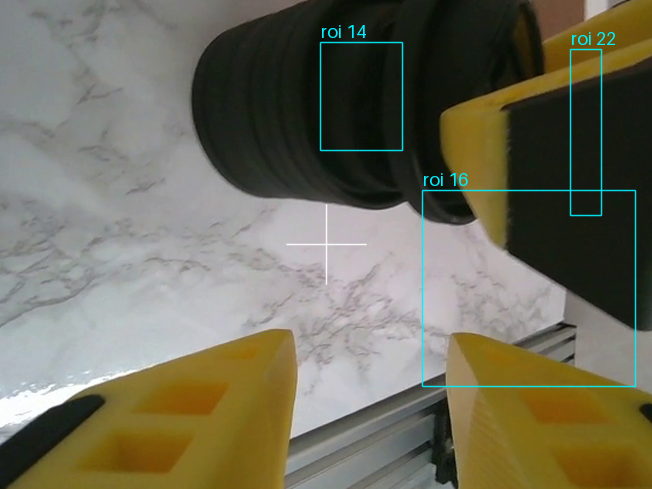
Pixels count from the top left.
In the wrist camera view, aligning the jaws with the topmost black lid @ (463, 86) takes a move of 2.4 centimetres right and 4.1 centimetres up.
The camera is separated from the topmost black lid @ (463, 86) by 12.5 centimetres.
